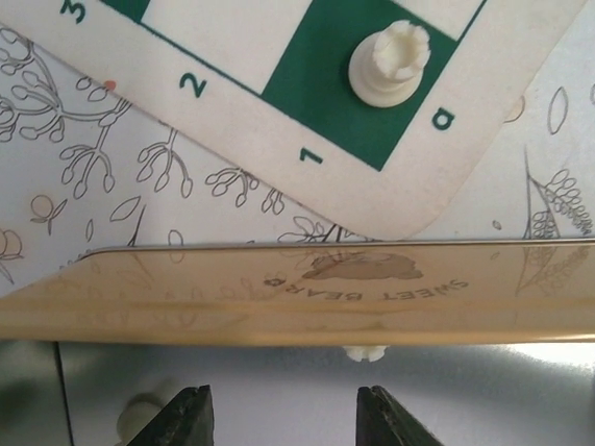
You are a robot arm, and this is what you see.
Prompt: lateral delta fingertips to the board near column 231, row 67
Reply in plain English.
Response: Best guess: 1.4 cm left.

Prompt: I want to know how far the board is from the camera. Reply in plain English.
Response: 11.9 cm, roughly.

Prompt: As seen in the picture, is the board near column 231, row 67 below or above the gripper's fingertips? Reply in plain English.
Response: In the picture, the board near column 231, row 67 is above the gripper's fingertips.

